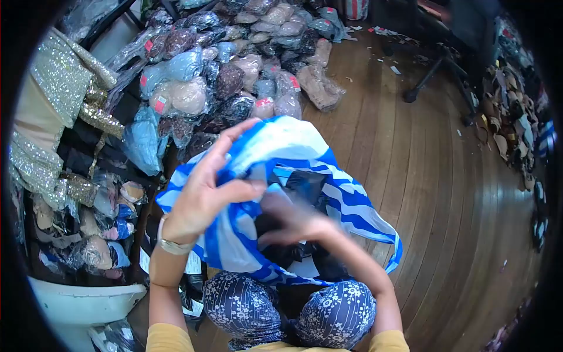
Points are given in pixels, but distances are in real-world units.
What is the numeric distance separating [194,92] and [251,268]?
0.49 m

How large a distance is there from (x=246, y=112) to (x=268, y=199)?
1.394 ft

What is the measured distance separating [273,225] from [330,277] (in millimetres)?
330

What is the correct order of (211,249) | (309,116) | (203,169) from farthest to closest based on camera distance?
(309,116), (211,249), (203,169)

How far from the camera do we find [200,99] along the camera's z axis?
0.47 metres

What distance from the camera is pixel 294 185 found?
0.49 m

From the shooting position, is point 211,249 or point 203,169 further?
point 211,249

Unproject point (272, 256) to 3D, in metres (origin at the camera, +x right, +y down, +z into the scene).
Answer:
(-0.030, 0.201, 0.421)

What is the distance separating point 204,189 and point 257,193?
49mm

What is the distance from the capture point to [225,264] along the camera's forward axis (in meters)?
0.19

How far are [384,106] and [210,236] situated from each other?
2.785 feet

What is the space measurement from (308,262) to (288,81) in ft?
2.29

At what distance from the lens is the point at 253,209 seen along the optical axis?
0.598ft

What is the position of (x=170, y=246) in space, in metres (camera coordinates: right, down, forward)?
(-0.133, 0.082, 0.169)

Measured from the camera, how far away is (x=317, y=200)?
19.73 inches

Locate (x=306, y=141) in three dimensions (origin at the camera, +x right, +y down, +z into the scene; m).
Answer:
(0.020, -0.033, 0.169)

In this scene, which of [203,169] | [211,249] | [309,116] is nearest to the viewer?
[203,169]

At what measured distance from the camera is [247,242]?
0.647 ft

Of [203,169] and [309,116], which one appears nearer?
[203,169]

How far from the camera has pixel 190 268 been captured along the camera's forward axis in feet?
1.90

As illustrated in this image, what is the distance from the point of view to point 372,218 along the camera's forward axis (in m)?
0.43

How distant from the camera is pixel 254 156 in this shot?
0.500 feet
